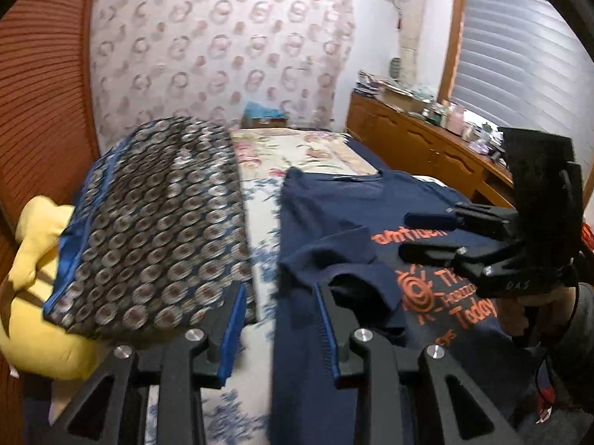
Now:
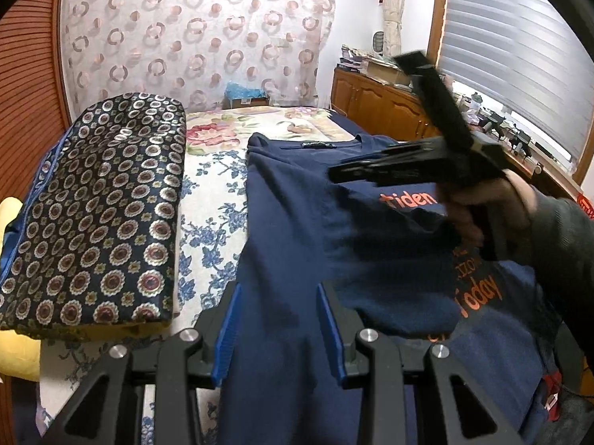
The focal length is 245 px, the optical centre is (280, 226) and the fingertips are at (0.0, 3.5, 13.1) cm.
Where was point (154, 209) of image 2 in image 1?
[233, 233]
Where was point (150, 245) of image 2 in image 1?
[238, 264]
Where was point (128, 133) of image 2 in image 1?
[187, 155]
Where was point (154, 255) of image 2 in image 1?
[242, 272]
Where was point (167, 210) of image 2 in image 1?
[244, 234]
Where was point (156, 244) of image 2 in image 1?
[242, 263]
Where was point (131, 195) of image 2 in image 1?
[206, 218]
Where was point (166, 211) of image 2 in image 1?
[243, 235]
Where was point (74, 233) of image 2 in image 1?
[151, 246]
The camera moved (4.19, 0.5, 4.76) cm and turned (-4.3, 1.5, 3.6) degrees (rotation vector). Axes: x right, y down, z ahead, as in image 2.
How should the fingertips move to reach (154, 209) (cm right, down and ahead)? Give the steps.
In image 1: (233, 233)
Lens distortion: too large to triangulate
Estimated depth ≈ 15.0 cm
Right of the camera ≈ -8.6 cm
Down from the camera ≈ -1.1 cm
From the fingertips = (right, down, depth) − fingertips = (-8.6, -1.1, 15.0) − (0.0, 3.5, 13.1) = (-8.6, -4.6, 1.9) cm
Between the fingers? no
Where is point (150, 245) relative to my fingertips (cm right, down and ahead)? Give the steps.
In image 1: (238, 264)
Lens distortion: too large to triangulate
Estimated depth ≈ 13.0 cm
Right of the camera ≈ -7.7 cm
Down from the camera ≈ 1.1 cm
From the fingertips = (right, down, depth) − fingertips = (-7.7, 1.1, 13.0) − (0.0, 3.5, 13.1) = (-7.7, -2.4, -0.1) cm
Between the fingers? no
